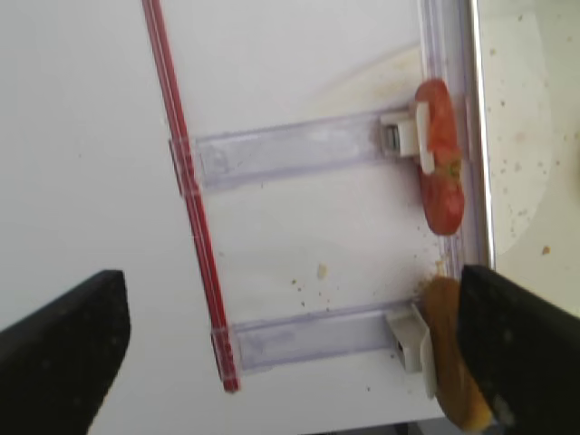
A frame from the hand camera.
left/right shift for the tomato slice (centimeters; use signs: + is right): +8.4
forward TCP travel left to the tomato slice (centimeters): 12.8
